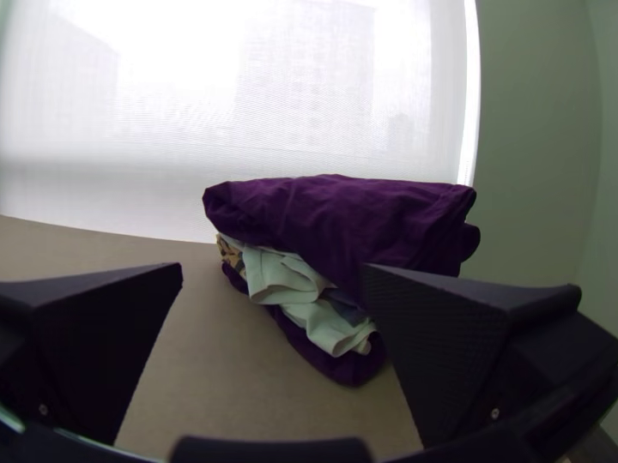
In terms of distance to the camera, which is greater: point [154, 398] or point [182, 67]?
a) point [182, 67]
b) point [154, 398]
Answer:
a
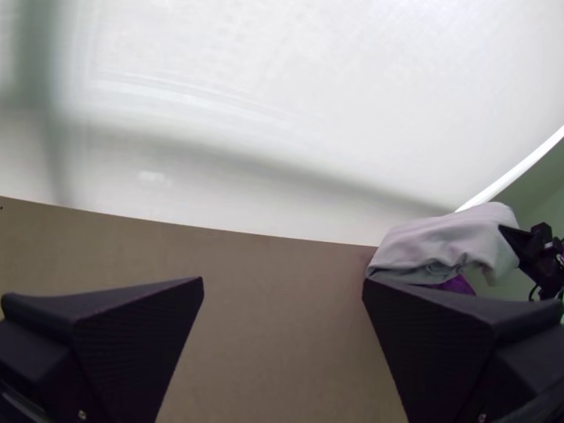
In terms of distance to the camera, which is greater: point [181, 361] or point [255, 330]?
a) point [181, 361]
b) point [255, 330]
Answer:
b
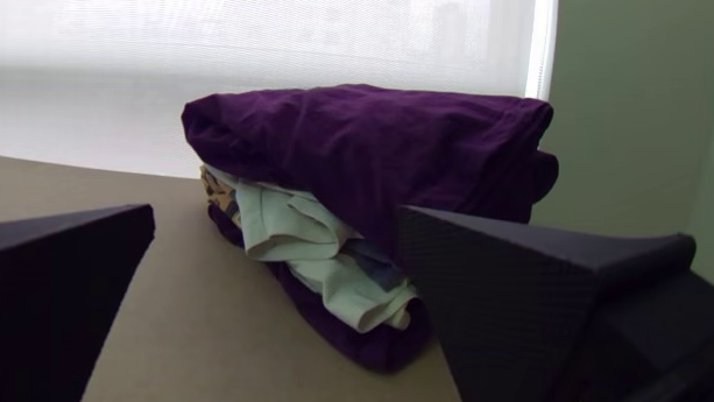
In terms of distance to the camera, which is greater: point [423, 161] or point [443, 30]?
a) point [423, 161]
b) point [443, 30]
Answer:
b
